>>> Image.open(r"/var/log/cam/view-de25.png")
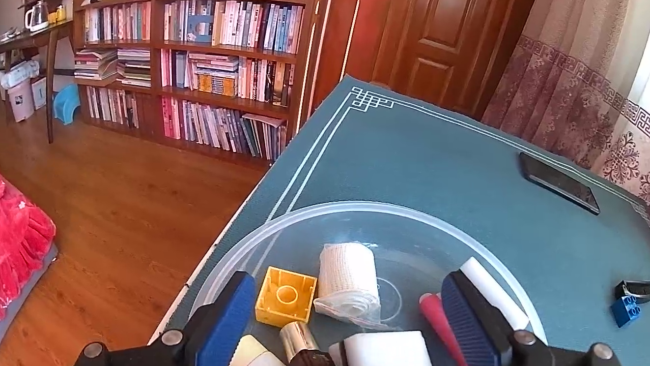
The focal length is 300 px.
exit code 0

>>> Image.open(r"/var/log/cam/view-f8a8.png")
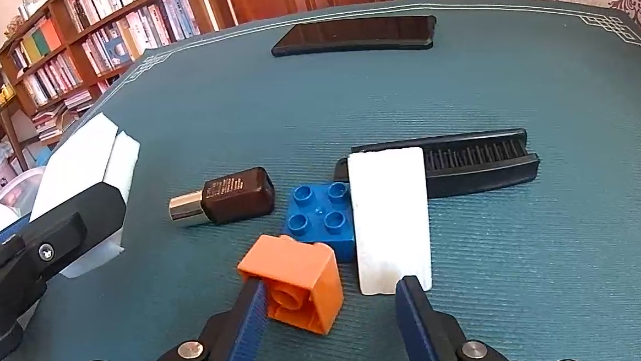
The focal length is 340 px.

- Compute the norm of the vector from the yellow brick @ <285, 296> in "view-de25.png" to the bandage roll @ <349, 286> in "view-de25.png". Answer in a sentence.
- The distance from the yellow brick @ <285, 296> in "view-de25.png" to the bandage roll @ <349, 286> in "view-de25.png" is 38 millimeters.
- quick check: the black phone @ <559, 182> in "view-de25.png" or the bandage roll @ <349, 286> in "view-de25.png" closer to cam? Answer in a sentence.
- Depth-wise, of the black phone @ <559, 182> in "view-de25.png" and the bandage roll @ <349, 286> in "view-de25.png", the nearer is the bandage roll.
